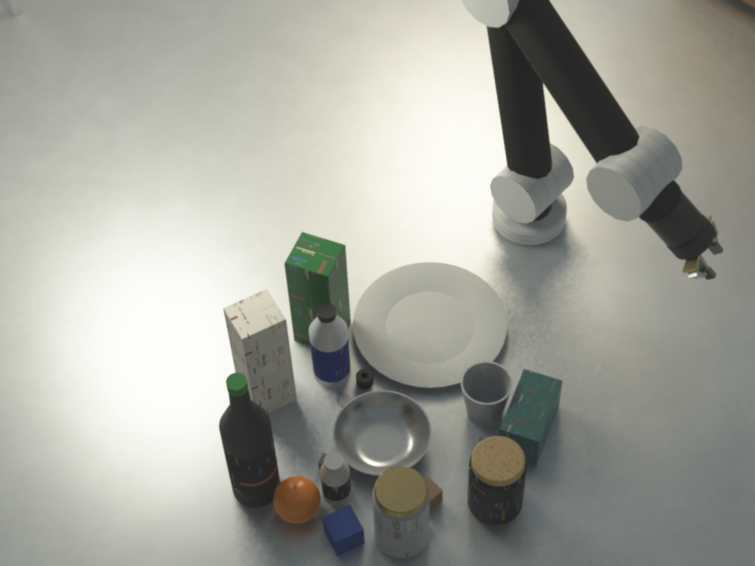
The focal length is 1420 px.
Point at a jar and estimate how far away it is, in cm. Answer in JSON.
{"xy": [496, 480], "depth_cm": 207.0}
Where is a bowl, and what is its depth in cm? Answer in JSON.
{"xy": [381, 432], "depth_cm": 227.6}
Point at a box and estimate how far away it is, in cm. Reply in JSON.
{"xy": [262, 349], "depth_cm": 216.7}
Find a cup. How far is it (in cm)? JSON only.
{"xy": [486, 392], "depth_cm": 230.2}
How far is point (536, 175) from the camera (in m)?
2.40
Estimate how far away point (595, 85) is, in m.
2.13
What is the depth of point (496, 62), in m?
2.26
